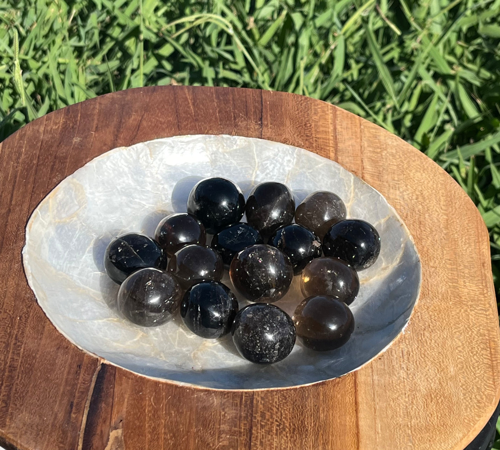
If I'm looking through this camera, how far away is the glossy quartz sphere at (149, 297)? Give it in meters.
About 0.321 m
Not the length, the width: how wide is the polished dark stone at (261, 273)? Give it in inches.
About 1.0 in
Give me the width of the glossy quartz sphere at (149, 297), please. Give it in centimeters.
About 2.4 cm
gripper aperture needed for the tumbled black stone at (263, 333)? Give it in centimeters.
About 2.3 cm
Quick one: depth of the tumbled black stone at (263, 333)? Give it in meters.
About 0.310 m
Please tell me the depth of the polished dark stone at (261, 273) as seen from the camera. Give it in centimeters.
About 33.0 cm
